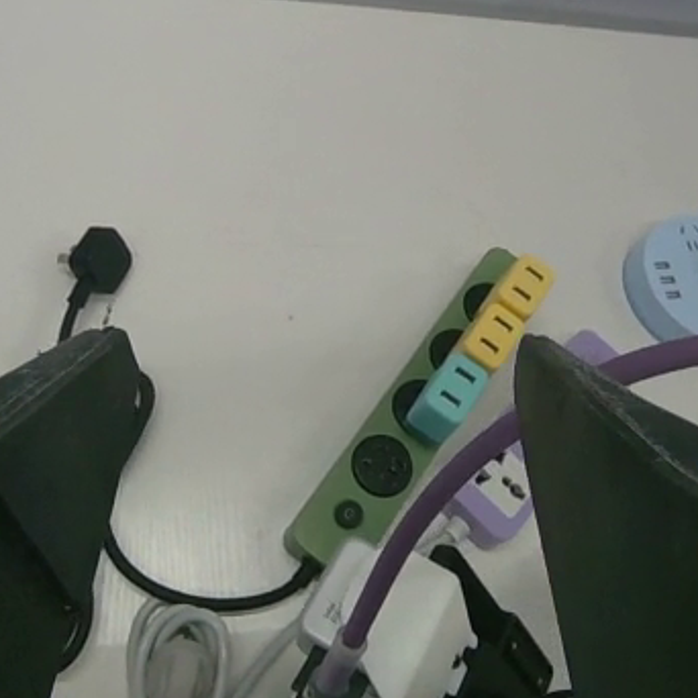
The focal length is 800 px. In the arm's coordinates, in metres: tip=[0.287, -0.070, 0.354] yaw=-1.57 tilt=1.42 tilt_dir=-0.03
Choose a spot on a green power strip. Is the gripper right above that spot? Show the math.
Green power strip: at (358, 503)
Spot straight below the gripper: (200, 591)
Gap right in the image ≈ 0.082 m
Gap up in the image ≈ 0.048 m
Image right, in the arm's axes = (cos(yaw), sin(yaw)) = (cos(-1.57), sin(-1.57)) = (0.001, -1.000)
Image up, in the arm's axes = (-sin(yaw), cos(yaw)) = (1.000, 0.001)
Move = gap right × image right + gap up × image up = 0.082 × (0.001, -1.000) + 0.048 × (1.000, 0.001) = (0.048, -0.082) m
New position = tip + move = (0.287, -0.070) + (0.048, -0.082) = (0.335, -0.152) m
Distance to move = √(0.048² + (-0.082)²) = 0.095 m
Lined up (within 0.02 m)? 0.095 ≥ 0.02, so no
